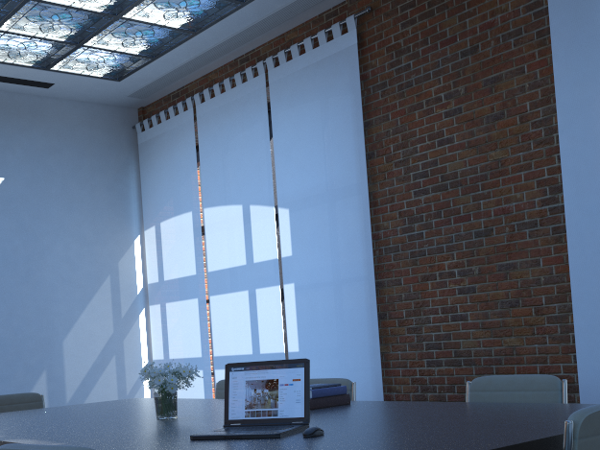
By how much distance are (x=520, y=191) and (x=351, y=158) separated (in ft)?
5.55

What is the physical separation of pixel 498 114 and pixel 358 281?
1.81 m

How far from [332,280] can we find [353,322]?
0.44 metres

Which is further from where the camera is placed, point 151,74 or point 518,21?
point 151,74

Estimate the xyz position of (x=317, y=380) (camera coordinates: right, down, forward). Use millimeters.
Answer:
(105, 954, 5162)

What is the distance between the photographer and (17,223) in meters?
9.08

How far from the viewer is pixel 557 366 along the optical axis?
555cm

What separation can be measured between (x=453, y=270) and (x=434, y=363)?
74cm

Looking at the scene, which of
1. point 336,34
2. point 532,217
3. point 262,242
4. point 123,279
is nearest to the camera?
point 532,217

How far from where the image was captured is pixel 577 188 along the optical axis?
5417mm

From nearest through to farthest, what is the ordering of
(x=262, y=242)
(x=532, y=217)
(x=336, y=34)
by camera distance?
(x=532, y=217), (x=336, y=34), (x=262, y=242)

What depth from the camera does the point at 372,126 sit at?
7043mm

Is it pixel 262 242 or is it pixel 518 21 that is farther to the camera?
pixel 262 242

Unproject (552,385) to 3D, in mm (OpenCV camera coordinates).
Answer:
(1165, 736, 3834)

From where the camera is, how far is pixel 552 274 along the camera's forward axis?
562 centimetres

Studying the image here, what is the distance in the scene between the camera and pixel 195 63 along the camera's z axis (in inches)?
344

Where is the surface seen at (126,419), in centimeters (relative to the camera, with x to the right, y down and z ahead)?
(-93, 104, 450)

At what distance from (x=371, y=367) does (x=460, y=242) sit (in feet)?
4.36

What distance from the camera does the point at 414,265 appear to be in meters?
6.62

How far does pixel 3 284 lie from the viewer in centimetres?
887

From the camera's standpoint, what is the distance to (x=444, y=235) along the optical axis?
20.9 feet

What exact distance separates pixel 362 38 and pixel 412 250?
1.84 metres

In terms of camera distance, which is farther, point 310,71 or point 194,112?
point 194,112
